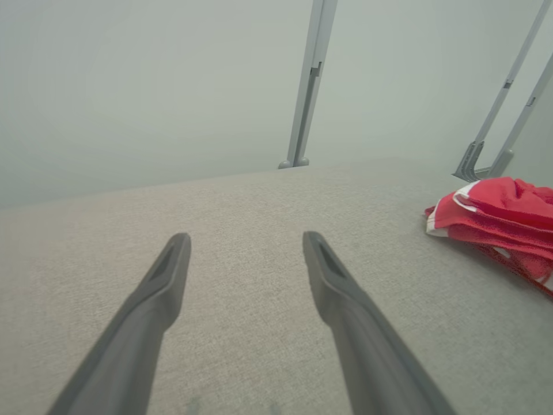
does the point at (56,231) sit closer to the lens than the point at (510,254) does
Write 1 for yes and 0 for no. 1
Camera-to-point at (74,42) range (cm)? 47.0 centimeters
Say the depth of the point at (438,77). I need it in cm. 100.5 centimeters
Does the point at (459,376) lie farther from the camera than the garment seen at (522,230)? Write 1 for yes and 0 for no. 0
